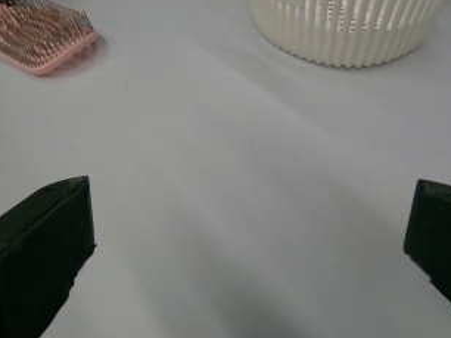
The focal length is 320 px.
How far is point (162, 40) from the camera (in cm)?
29.3
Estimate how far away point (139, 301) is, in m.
0.156
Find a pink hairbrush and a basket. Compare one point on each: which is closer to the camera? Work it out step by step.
Pink hairbrush: pixel (37, 31), depth ≈ 30.0 cm
Basket: pixel (348, 25), depth ≈ 21.4 cm
Compare the depths: 21.4 < 30.0
Closer: basket
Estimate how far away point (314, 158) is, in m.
0.194
